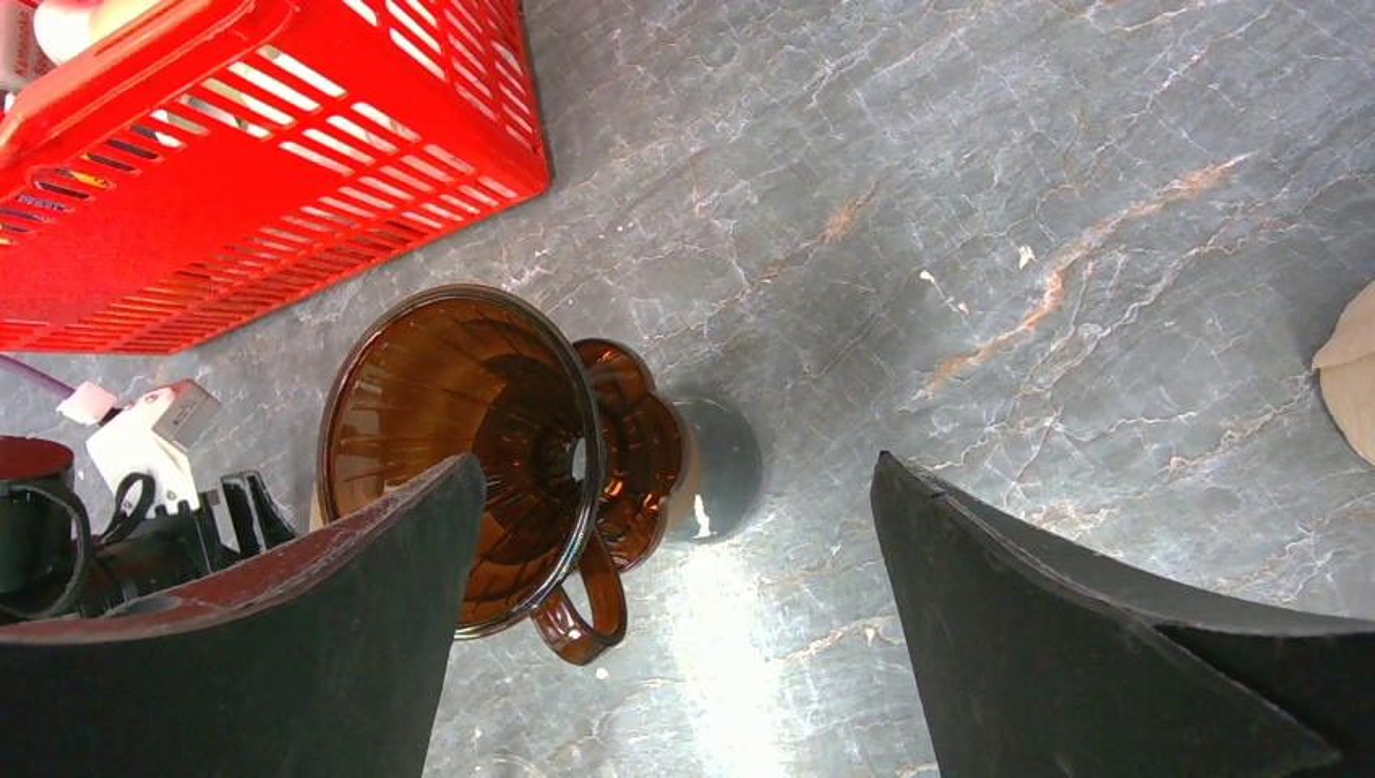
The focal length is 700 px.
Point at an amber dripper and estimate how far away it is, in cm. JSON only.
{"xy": [466, 380], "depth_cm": 24.7}
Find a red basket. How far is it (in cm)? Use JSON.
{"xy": [269, 138], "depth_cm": 31.4}
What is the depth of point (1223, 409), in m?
0.310
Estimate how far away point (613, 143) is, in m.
0.443
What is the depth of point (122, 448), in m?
0.387
